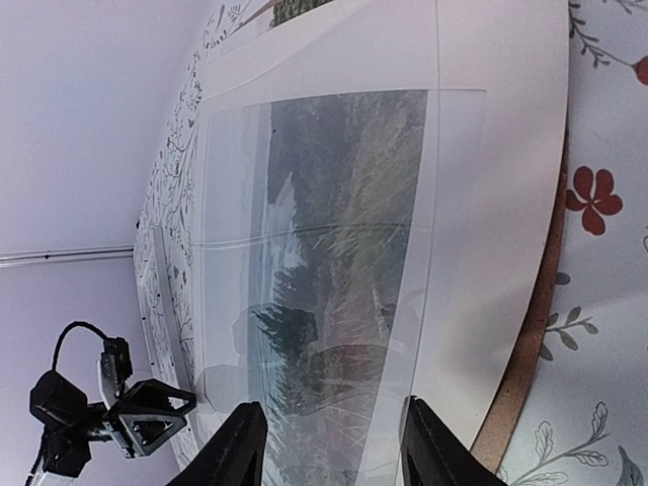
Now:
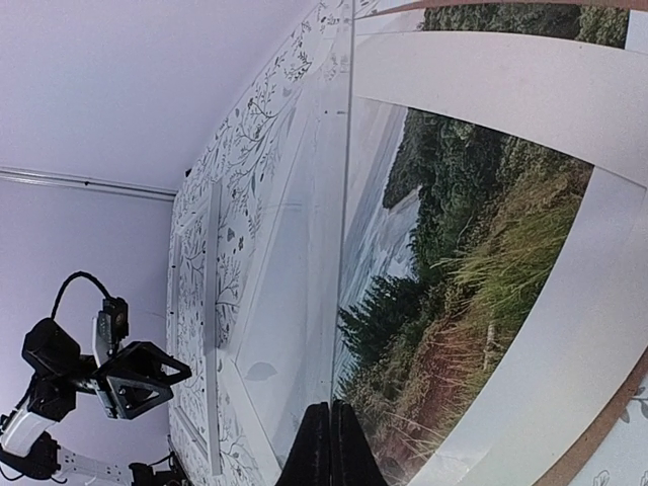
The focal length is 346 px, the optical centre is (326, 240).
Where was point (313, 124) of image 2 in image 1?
[210, 145]
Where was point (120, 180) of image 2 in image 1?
[79, 246]
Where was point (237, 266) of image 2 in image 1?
[186, 300]
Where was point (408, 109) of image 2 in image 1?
[271, 104]
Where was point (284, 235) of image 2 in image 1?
[208, 258]
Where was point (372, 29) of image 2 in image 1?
[240, 41]
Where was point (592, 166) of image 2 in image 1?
[426, 91]
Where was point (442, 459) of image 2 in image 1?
[376, 441]
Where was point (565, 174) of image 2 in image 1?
[402, 110]
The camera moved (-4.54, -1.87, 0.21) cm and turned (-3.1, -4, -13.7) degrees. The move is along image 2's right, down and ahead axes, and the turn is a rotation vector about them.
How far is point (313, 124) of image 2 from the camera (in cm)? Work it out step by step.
Same point in image 1: (210, 145)
Lens distortion: too large to triangulate
Depth by eye ≈ 27.7 cm
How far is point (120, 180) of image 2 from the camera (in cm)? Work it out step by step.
Same point in image 1: (79, 246)
Lens distortion: too large to triangulate
Depth by eye ≈ 87.0 cm
